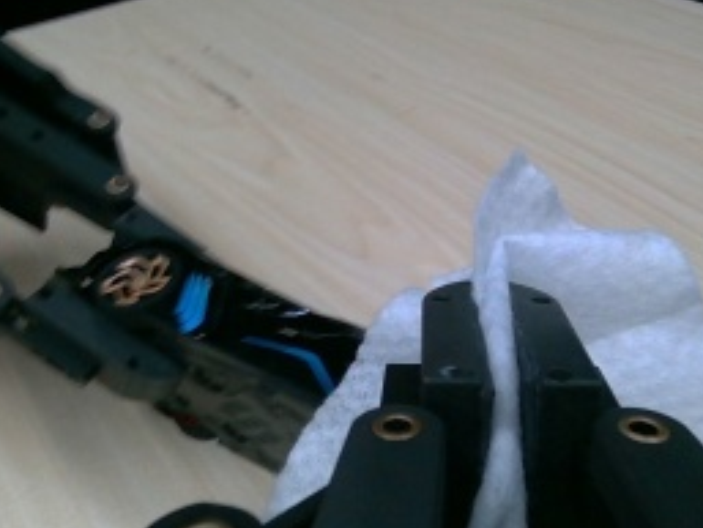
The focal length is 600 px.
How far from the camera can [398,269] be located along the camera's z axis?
24.4cm

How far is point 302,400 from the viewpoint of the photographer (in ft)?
0.468

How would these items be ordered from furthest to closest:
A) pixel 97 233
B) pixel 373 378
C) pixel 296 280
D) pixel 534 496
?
pixel 97 233 > pixel 296 280 > pixel 373 378 > pixel 534 496

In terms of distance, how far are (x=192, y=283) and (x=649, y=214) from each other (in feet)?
0.663

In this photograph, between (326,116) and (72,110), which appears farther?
(326,116)

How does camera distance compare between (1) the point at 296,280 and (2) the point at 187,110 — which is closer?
(1) the point at 296,280

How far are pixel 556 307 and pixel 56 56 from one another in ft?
1.380

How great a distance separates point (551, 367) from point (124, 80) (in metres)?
0.375

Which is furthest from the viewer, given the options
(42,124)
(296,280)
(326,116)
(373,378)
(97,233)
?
(326,116)

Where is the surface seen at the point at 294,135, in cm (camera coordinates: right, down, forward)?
(-2.9, -6.8, 32.5)

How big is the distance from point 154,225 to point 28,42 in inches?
13.48

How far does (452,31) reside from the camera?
41.3 centimetres

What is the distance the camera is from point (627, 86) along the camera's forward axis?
34.1cm

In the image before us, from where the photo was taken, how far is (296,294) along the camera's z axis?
23.9 cm

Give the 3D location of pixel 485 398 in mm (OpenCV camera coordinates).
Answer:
(17, 17, 73)

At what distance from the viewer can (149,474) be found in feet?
0.615

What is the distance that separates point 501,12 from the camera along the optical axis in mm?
433

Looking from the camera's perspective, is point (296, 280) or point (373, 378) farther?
point (296, 280)

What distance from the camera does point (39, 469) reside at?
0.193 metres

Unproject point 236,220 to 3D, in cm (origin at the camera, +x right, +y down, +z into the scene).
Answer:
(-5.0, -1.9, 27.7)

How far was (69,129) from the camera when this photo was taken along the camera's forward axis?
186 millimetres

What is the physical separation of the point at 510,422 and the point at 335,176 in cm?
22.9

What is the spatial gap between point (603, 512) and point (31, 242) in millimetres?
273
